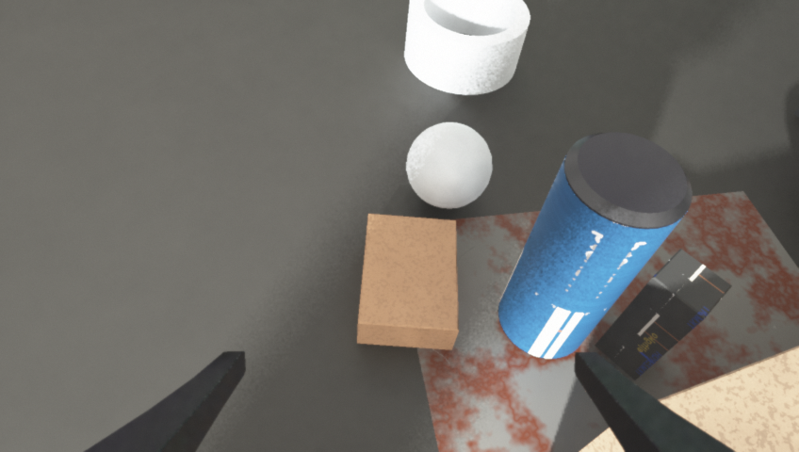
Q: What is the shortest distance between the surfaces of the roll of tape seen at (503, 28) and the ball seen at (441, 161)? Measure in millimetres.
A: Around 83 millimetres
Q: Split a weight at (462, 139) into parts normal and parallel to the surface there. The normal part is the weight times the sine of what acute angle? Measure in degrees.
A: Around 80°
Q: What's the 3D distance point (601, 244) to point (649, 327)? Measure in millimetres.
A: Around 85 millimetres
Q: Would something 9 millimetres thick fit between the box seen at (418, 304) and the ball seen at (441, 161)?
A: Yes
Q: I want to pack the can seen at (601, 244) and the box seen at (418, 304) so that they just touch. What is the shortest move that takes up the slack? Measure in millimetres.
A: Around 28 millimetres
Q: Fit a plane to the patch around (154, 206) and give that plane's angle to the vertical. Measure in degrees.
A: Around 90°
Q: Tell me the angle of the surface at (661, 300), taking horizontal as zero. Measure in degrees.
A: Around 90°
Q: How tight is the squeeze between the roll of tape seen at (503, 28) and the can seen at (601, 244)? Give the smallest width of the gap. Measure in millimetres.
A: Around 182 millimetres
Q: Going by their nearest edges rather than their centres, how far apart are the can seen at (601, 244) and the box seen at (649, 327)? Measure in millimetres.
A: Around 7 millimetres
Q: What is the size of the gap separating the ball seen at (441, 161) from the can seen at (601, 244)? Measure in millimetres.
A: Around 57 millimetres
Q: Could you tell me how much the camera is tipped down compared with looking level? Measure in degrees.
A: Around 53°
